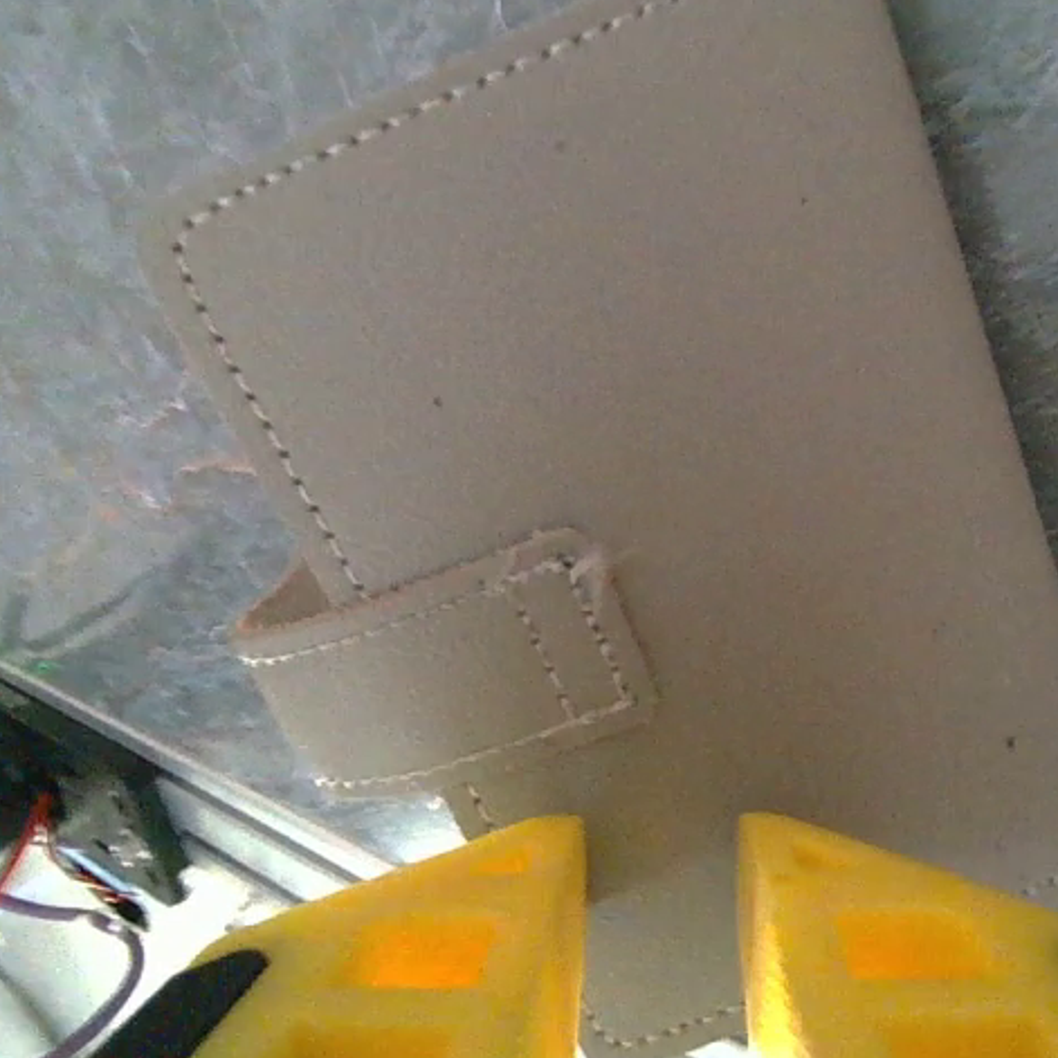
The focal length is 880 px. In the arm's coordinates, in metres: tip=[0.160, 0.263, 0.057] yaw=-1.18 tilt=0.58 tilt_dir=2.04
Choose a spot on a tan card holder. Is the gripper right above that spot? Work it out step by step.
Tan card holder: pixel (587, 344)
Where the gripper would land: (669, 844)
Gap right in the picture ≈ -0.014 m
Gap up in the picture ≈ 0.050 m
Picture right, in the arm's axes = (cos(yaw), sin(yaw)) = (cos(-1.18), sin(-1.18)) = (0.381, -0.925)
Picture up, in the arm's axes = (-sin(yaw), cos(yaw)) = (0.925, 0.381)
Move = gap right × picture right + gap up × picture up = -0.014 × (0.381, -0.925) + 0.050 × (0.925, 0.381) = (0.041, 0.032) m
New position = tip + move = (0.160, 0.263) + (0.041, 0.032) = (0.201, 0.295) m
Length of the move = √(0.041² + 0.032²) = 0.052 m
Lined up (within 0.02 m)? 0.052 ≥ 0.02, so no
